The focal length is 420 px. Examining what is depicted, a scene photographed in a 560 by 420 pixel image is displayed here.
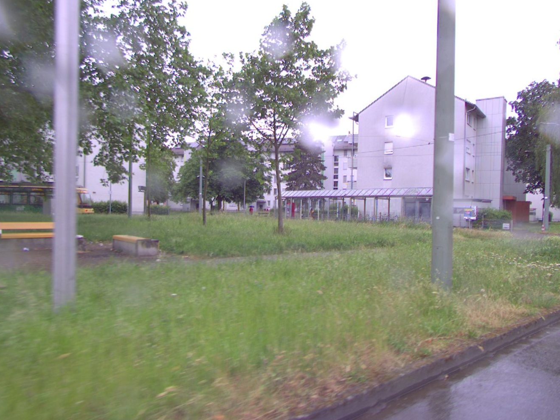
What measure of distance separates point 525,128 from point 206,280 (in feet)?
161

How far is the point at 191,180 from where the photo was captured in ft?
164

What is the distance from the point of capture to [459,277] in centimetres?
747

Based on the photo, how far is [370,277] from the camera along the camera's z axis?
6.80m

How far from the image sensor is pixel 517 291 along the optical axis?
22.6ft

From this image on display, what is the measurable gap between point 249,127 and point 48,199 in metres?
23.0

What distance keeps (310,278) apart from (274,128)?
12928mm

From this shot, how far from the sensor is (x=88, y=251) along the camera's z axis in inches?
461

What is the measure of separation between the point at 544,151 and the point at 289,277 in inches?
1545

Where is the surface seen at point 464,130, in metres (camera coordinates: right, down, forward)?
(17.37, -7.21, 40.28)

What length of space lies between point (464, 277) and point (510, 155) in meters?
52.3

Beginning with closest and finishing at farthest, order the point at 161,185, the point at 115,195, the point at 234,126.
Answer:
1. the point at 234,126
2. the point at 115,195
3. the point at 161,185

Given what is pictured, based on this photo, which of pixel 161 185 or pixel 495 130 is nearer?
pixel 495 130

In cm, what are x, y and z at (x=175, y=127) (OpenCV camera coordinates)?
(-398, -302, 1606)

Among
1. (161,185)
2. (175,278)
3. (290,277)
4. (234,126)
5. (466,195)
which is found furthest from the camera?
(161,185)

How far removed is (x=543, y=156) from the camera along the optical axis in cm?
3816

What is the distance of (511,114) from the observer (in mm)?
48403

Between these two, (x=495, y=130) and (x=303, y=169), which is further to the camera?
(x=303, y=169)

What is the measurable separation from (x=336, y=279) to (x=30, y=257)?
782cm

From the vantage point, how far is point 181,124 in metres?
16.6

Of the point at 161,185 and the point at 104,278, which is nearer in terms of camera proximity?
the point at 104,278

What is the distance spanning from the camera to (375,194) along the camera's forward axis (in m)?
37.2

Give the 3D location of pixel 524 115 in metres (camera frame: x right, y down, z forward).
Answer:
(26.61, -9.84, 46.61)
